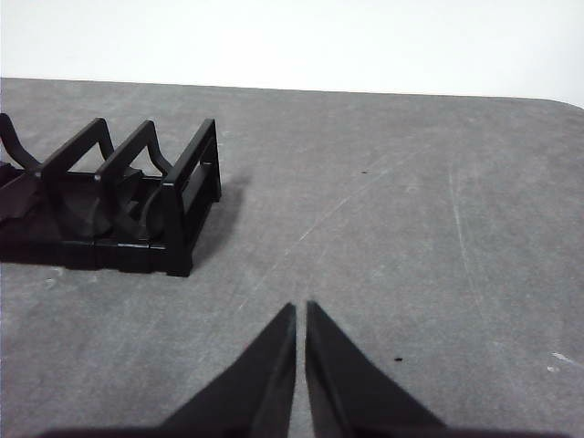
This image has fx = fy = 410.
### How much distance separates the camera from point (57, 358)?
Roughly 9.6 inches from the viewpoint.

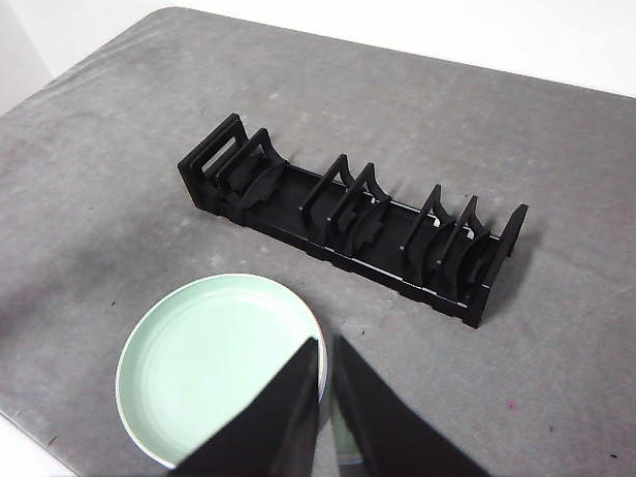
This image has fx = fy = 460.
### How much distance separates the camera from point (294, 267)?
Roughly 22.4 inches from the viewpoint.

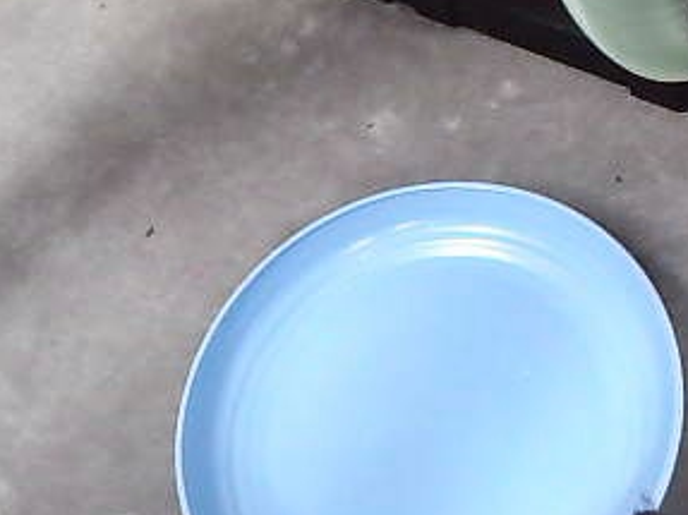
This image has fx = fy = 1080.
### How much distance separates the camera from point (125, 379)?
Roughly 19.7 inches from the viewpoint.

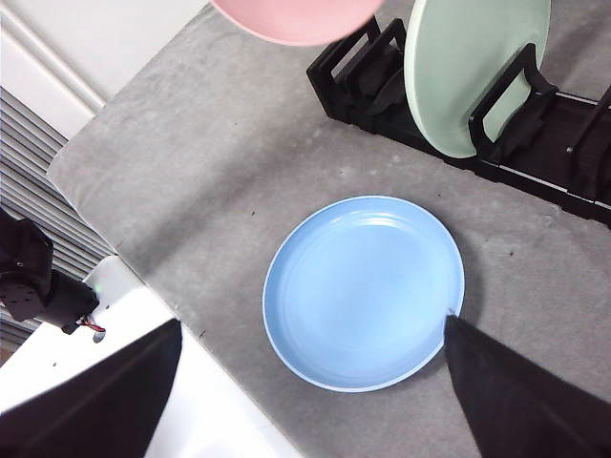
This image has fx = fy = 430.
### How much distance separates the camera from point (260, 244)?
Roughly 20.4 inches from the viewpoint.

